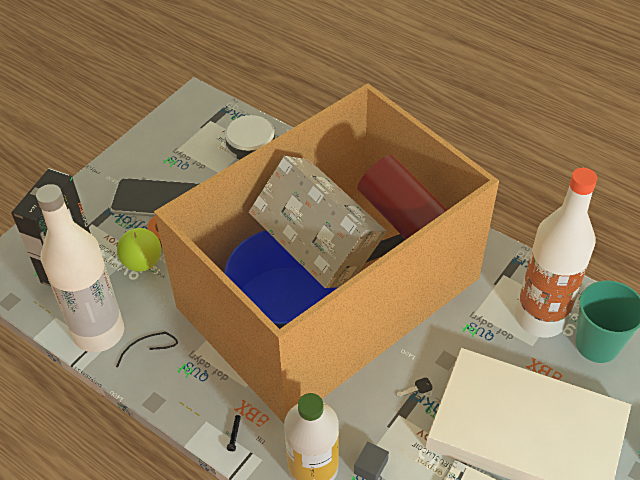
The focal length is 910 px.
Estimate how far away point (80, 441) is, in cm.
210.9
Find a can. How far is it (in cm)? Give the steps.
Position in the image: (248, 135)
Endpoints: (226, 146), (268, 121)
Size in the image = sqrt((268 - 226)**2 + (146 - 121)**2) = 49 px
True size ~ 8.6 cm
Distance from the camera = focal length * true size / size in the image = 910 * 8.6 / 49 = 159.7 cm
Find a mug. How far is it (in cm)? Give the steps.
Position in the image: (399, 196)
Endpoints: (370, 168), (426, 224)
Size in the image = sqrt((426 - 370)**2 + (224 - 168)**2) = 79 px
True size ~ 10.9 cm
Distance from the camera = focal length * true size / size in the image = 910 * 10.9 / 79 = 125.6 cm
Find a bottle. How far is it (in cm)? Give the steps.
Position in the image: (78, 276)
Endpoints: (48, 278), (101, 257)
Size in the image = sqrt((101 - 48)**2 + (278 - 257)**2) = 57 px
True size ~ 7.4 cm
Distance from the camera = focal length * true size / size in the image = 910 * 7.4 / 57 = 118.1 cm
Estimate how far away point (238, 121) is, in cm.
156.9
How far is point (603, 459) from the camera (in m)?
1.169
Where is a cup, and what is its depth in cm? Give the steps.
Position in the image: (608, 314)
Endpoints: (604, 362), (613, 281)
Size in the image = sqrt((613 - 604)**2 + (362 - 281)**2) = 81 px
True size ~ 11.5 cm
Distance from the camera = focal length * true size / size in the image = 910 * 11.5 / 81 = 129.2 cm
